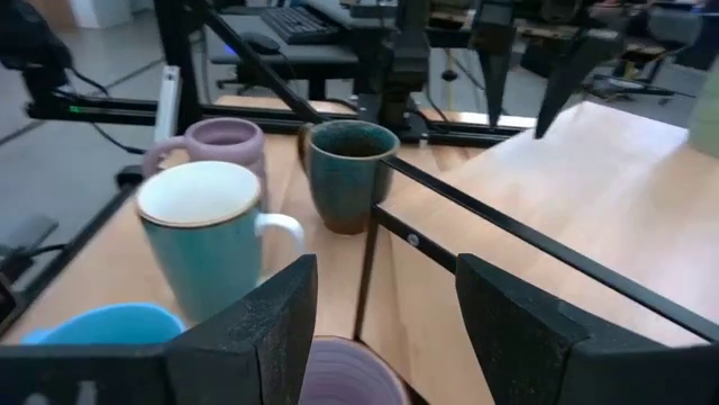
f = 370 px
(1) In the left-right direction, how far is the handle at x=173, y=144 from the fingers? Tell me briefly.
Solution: That's 21.2 cm left.
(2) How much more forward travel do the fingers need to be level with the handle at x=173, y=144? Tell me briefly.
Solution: The handle at x=173, y=144 is 29.9 cm ahead.
